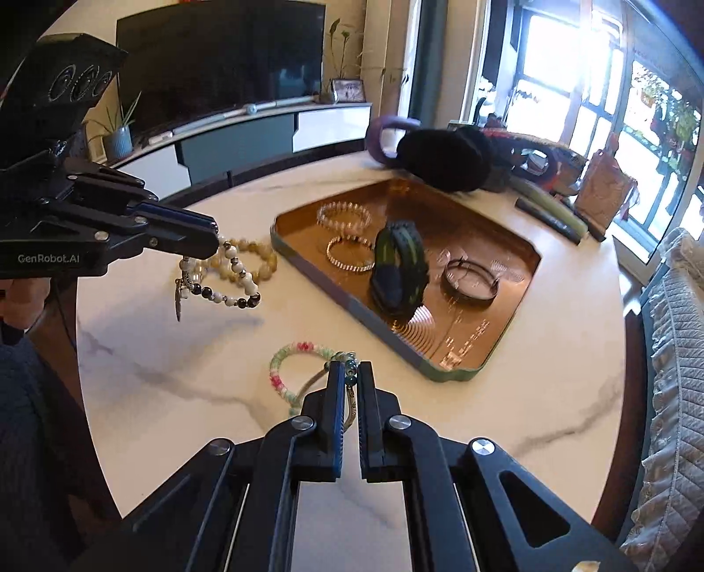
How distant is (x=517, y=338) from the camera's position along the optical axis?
21.4 centimetres

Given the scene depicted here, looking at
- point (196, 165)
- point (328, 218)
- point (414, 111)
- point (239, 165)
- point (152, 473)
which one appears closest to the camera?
point (152, 473)

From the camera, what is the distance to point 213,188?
1.12 metres

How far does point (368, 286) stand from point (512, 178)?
0.50 m

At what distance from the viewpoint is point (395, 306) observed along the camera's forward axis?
0.21 metres

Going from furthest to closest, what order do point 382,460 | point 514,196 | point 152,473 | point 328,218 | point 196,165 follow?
point 196,165, point 514,196, point 328,218, point 152,473, point 382,460

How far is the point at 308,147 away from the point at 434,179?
115.5 centimetres

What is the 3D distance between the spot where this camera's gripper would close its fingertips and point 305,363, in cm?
6.8

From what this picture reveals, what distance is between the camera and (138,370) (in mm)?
164

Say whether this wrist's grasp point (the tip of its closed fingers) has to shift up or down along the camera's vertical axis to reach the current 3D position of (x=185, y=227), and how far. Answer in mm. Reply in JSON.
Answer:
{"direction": "up", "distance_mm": 74}

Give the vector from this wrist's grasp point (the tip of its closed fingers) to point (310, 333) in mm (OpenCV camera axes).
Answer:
(-31, -10, 76)

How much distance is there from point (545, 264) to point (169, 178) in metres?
1.25

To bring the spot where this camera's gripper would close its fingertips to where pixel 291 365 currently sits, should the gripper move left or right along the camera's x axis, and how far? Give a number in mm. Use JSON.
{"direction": "left", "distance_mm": 42}

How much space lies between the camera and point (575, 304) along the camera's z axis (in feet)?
0.82

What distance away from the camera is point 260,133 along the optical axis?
1048mm

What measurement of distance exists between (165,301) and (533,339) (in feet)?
1.16

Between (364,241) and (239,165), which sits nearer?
(364,241)

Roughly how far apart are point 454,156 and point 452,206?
79 millimetres

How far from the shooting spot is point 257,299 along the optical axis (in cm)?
19.5

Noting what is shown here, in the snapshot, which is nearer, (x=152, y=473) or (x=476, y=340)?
(x=152, y=473)

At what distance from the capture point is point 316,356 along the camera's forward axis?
19.2 cm

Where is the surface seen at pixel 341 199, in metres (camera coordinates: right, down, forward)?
(-0.012, -0.131, 0.337)

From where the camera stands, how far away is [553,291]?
0.26 meters

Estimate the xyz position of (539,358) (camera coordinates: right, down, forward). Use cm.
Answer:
(17.2, 5.4, 19.8)

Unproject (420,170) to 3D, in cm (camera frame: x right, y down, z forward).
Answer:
(11.5, -21.1, 39.6)

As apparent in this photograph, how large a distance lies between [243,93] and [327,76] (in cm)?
55.3

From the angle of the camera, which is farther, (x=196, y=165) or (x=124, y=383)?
(x=196, y=165)
